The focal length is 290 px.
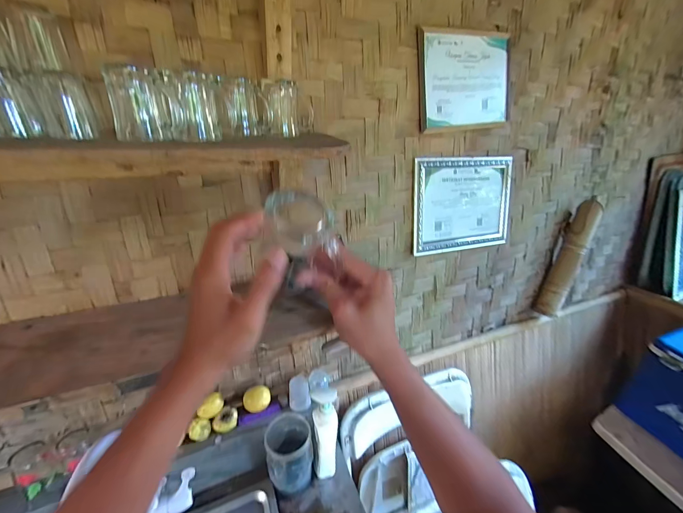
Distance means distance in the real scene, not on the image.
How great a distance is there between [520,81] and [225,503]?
1297mm

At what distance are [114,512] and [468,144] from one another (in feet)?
3.09

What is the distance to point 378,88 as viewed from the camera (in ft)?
2.19

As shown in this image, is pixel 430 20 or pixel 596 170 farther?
pixel 596 170

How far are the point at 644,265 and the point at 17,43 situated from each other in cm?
194.0

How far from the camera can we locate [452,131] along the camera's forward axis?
0.78 metres

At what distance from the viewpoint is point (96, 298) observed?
0.55 metres

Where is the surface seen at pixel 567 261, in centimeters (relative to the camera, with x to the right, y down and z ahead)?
(80.0, 1.8, 103.5)

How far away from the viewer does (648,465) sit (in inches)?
37.66

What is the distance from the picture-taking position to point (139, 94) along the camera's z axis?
1.318 ft

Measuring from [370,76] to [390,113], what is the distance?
9.1 cm

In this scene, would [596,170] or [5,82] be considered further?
[596,170]

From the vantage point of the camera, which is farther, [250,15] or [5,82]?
[250,15]

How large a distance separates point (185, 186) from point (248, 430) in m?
0.55

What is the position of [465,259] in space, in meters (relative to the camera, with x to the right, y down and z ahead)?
(0.381, 0.009, 0.895)

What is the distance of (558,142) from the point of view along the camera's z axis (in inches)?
37.65

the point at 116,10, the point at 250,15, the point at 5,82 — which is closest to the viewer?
the point at 5,82

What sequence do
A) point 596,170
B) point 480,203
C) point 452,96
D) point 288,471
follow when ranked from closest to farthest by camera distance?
1. point 288,471
2. point 452,96
3. point 480,203
4. point 596,170

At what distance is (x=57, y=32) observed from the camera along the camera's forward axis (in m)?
0.42

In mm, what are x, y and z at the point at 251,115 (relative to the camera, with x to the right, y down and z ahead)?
(-164, -256, 531)

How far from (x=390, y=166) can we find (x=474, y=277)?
470 mm

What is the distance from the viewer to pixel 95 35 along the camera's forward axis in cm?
46.3

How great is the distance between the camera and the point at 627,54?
0.97 metres
